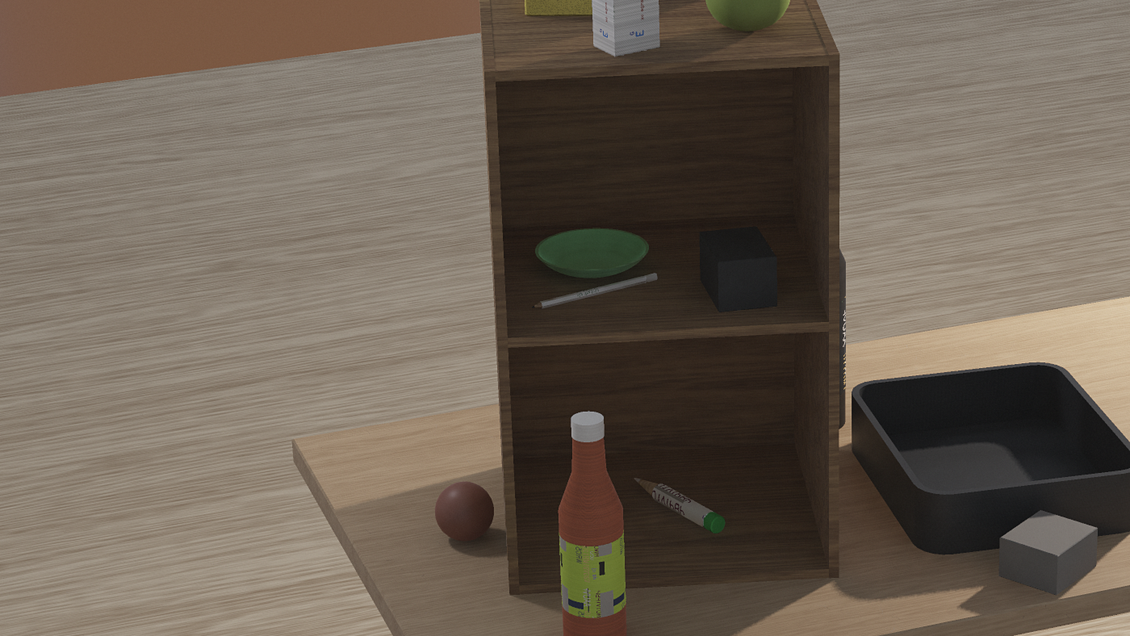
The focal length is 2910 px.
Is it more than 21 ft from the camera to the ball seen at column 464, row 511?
no
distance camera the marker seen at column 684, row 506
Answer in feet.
9.7 ft, roughly.
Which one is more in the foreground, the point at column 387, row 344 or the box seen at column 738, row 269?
Going with the box seen at column 738, row 269.
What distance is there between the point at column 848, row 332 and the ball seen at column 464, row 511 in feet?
Approximately 9.2 ft.
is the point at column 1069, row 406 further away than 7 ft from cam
yes
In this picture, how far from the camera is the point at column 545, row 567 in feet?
Approximately 9.4 ft.
